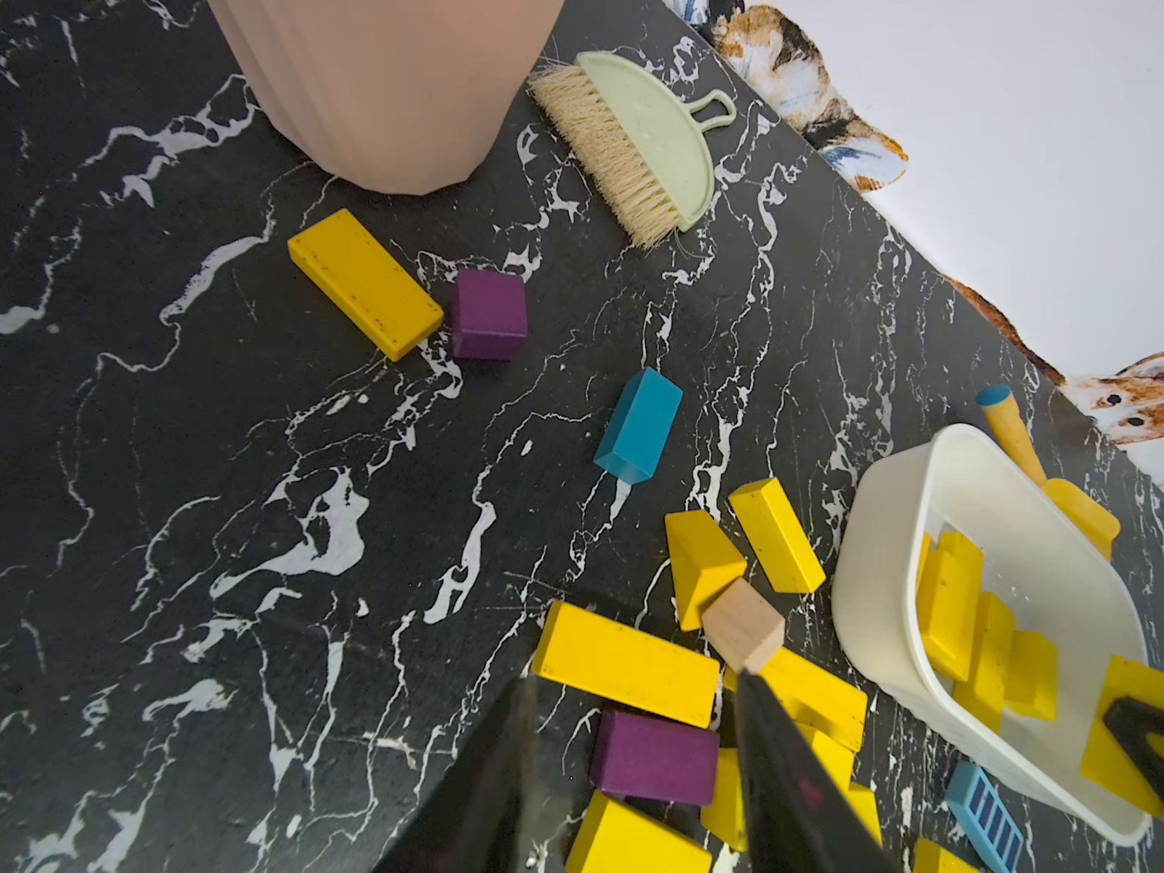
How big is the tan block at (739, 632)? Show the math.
Real size ≈ 3.3 cm
Endpoints: (718, 653), (769, 603)
Apparent size = √((769 - 718)² + (653 - 603)²) = 71 px
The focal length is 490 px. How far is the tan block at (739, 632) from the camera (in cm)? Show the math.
Distance = focal length · real size / apparent size = 490 · 3.3 / 71 = 22.8 cm
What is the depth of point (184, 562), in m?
0.173
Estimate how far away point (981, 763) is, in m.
0.309
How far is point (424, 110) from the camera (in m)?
0.183
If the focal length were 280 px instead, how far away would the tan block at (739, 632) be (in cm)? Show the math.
Distance = focal length · real size / apparent size = 280 · 3.3 / 71 = 13.0 cm
